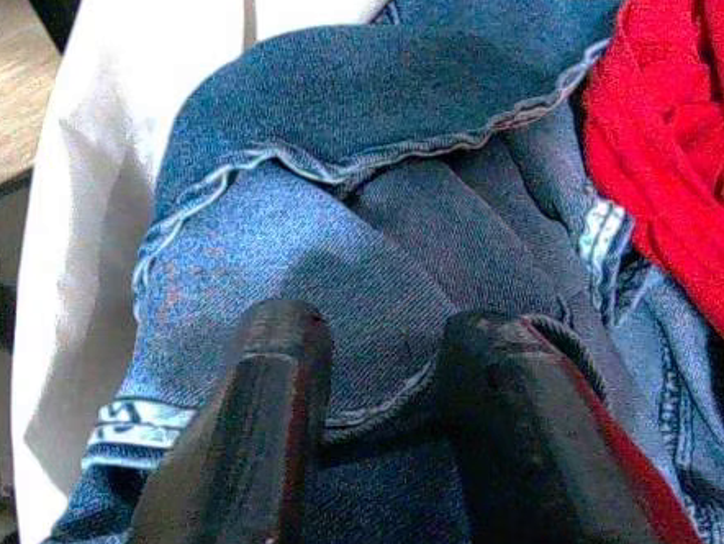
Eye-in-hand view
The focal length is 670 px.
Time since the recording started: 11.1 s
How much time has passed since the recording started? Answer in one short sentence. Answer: 11.1 s have passed since the recording started.
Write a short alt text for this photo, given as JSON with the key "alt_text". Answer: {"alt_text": "Two dark gripper fingers reaching over crumpled blue denim, with red cloth beside it and white material on the left"}
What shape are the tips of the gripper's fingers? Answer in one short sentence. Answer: The tips of the fingers are rounded.
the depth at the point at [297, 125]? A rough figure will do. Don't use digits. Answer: One hundred thirty-nine millimetres.
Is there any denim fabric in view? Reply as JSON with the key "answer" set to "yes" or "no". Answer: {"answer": "yes"}
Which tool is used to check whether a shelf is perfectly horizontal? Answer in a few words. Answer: A spirit level
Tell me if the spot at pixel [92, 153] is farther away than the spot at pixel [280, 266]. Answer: Yes.
